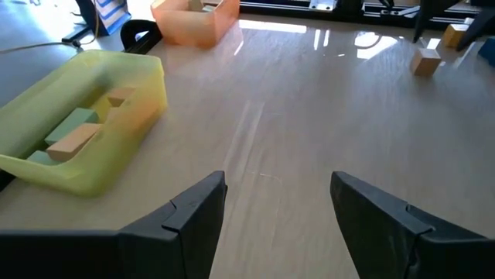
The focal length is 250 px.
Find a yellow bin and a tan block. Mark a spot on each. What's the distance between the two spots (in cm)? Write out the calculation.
Yellow bin: pixel (98, 70), depth ≈ 36.2 cm
Tan block: pixel (427, 59), depth ≈ 38.1 cm
Offset in the image plane ≈ 49.4 cm
Depth offset = 38.1 - 36.2 = 1.9 cm
Distance = √(offset in the image plane² + depth offset²) = √(49.4² + 1.9²) = 49.4 cm
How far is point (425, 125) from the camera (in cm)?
32.8
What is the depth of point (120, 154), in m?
0.28
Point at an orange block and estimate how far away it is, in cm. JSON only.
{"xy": [64, 149], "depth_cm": 27.3}
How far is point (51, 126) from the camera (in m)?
0.31
